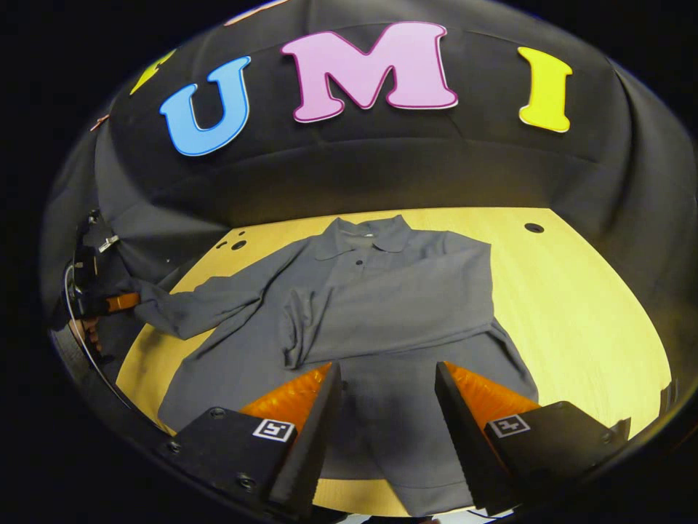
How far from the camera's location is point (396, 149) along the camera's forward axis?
48.3 cm

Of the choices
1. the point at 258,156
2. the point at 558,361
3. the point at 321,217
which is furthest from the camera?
the point at 321,217

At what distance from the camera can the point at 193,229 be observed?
0.724m

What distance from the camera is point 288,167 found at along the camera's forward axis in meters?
0.556

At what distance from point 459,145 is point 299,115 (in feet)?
1.243

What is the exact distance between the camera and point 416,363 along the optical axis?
0.256 metres

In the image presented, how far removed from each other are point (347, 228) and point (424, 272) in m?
0.260

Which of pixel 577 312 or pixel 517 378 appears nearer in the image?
pixel 517 378

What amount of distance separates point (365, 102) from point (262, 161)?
31.2cm

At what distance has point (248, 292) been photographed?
45.0 cm

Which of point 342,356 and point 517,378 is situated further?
point 342,356

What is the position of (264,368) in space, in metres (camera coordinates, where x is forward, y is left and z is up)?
(0.291, 0.128, -0.172)

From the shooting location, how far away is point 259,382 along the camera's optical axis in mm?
271

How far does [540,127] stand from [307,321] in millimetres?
696

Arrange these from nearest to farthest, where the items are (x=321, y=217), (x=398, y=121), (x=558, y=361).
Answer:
(x=558, y=361), (x=398, y=121), (x=321, y=217)

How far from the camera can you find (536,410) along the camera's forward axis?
51 mm

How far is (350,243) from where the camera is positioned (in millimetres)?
538

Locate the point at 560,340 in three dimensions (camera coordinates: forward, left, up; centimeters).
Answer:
(20.0, -28.1, -12.2)

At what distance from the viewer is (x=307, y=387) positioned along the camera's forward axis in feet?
0.367

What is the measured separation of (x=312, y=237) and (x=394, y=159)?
302 mm

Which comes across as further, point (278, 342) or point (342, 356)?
point (278, 342)

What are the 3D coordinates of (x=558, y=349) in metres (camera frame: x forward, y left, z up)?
(0.191, -0.270, -0.131)

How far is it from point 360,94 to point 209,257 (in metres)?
0.663
